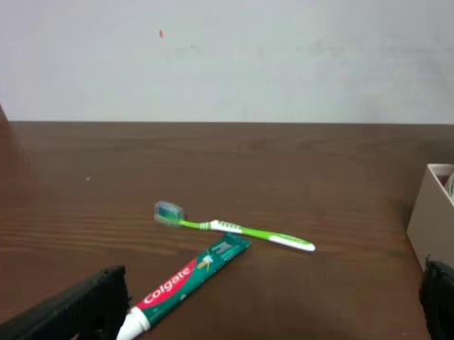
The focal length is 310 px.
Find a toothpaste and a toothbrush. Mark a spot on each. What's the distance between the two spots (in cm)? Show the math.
Toothpaste: at (155, 306), depth ~ 25.3 cm
Toothbrush: at (167, 212), depth ~ 35.7 cm
Difference in the image plane ~ 6.9 cm
Depth difference = 35.7 - 25.3 = 10.4 cm
Distance = sqrt(difference in the image plane**2 + depth difference**2) = sqrt(6.9**2 + 10.4**2) = 12.5 cm
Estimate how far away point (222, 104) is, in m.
0.605
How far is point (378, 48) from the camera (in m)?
0.536
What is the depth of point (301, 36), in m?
0.531
